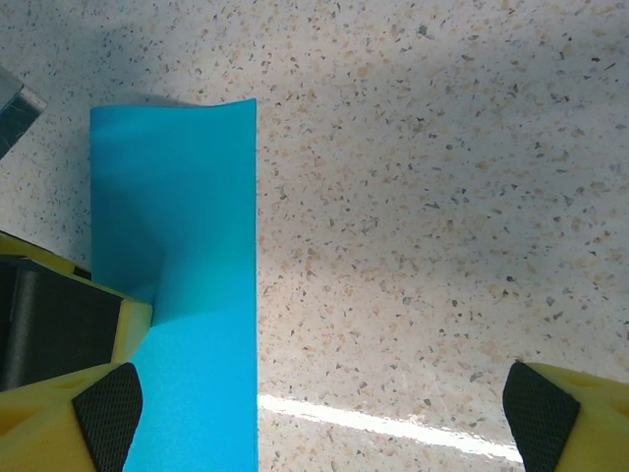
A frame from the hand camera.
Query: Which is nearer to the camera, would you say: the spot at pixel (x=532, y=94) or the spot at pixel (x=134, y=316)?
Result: The spot at pixel (x=532, y=94)
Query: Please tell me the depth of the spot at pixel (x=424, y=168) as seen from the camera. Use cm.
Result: 14.9 cm
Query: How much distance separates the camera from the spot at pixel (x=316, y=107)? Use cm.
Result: 16.7 cm
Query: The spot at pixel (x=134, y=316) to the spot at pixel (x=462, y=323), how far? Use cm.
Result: 13.4 cm
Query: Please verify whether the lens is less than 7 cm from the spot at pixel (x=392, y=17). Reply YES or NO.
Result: NO
